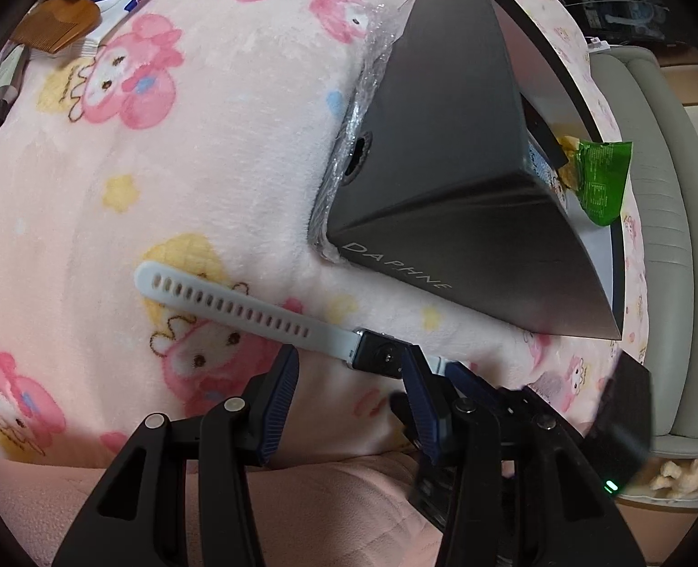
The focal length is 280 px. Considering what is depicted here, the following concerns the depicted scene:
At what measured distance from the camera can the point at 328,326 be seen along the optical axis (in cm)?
14.3

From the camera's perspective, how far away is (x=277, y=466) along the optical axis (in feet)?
0.464

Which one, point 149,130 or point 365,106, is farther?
point 365,106

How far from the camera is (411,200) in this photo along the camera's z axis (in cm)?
8.0

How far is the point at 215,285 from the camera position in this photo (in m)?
0.112

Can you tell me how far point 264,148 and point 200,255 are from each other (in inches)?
2.30

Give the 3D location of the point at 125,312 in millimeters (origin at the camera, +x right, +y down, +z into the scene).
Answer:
(-96, 12, 91)

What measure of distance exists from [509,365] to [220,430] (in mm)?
262

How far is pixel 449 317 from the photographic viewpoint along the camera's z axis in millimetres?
190

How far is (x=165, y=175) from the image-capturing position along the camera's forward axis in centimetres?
9.7

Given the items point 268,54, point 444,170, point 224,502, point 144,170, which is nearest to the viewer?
point 224,502

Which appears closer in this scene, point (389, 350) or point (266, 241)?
point (266, 241)

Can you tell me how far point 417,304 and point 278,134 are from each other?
12.9 cm

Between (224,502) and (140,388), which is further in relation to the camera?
(140,388)

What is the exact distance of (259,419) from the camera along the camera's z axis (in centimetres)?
7.3

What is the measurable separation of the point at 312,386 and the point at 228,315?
6.1 centimetres

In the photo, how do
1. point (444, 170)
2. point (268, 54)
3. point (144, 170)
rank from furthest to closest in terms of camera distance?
point (268, 54) > point (144, 170) > point (444, 170)

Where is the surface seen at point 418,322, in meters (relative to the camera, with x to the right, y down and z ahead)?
(0.045, 0.025, 0.176)

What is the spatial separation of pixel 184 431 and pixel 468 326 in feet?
0.645

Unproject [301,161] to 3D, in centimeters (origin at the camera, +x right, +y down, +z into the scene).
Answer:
(-2.4, -6.1, 12.9)

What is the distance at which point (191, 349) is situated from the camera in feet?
0.358

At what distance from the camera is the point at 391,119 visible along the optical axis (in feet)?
0.344

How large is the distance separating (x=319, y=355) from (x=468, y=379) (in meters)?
0.104
